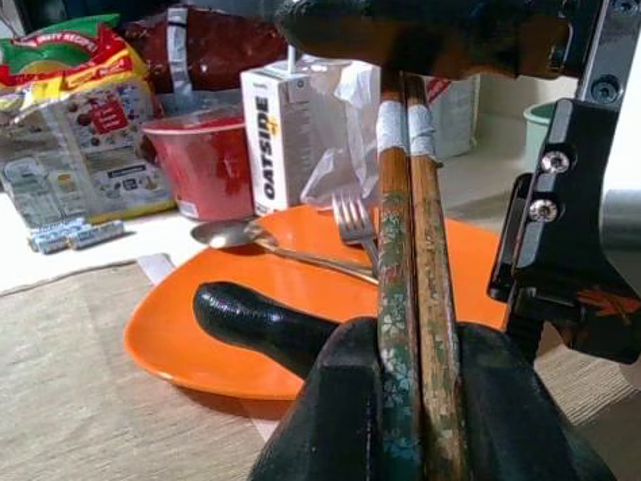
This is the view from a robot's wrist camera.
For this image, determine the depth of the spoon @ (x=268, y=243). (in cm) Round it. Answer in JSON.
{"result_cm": 40}

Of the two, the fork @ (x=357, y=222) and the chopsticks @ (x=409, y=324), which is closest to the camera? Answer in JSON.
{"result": "chopsticks"}

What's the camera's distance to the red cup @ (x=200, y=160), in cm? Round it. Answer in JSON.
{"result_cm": 46}

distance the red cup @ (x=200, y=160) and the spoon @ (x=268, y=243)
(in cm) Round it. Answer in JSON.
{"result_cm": 12}

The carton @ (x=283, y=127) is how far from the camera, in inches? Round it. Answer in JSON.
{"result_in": 16}

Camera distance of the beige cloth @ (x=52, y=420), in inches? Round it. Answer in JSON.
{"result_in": 10}

